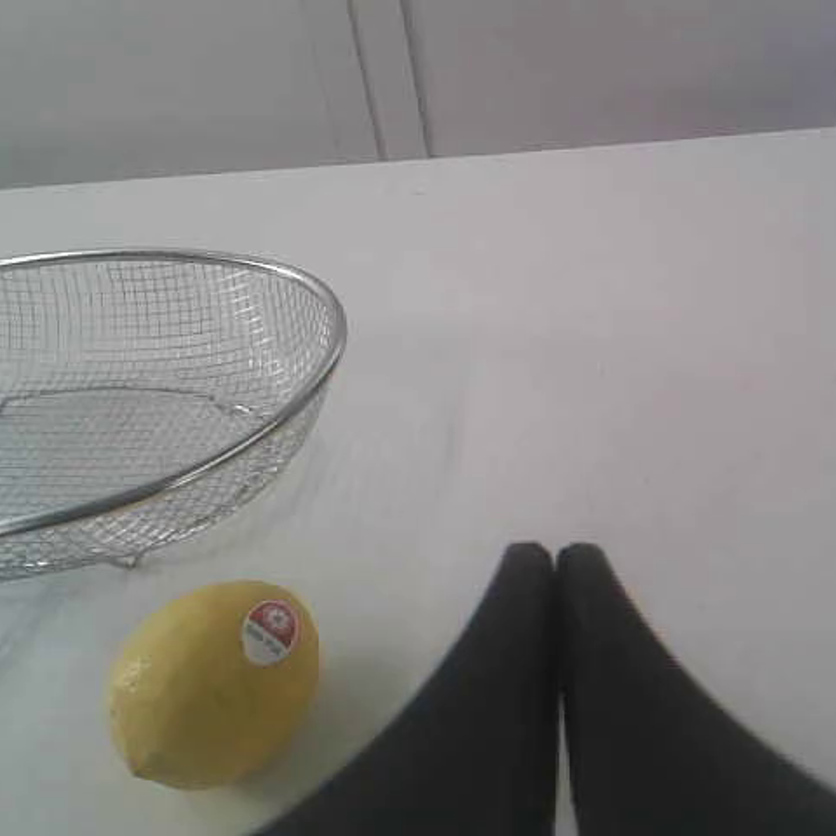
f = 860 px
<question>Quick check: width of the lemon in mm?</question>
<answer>60 millimetres.</answer>
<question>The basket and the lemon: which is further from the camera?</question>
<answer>The basket.</answer>
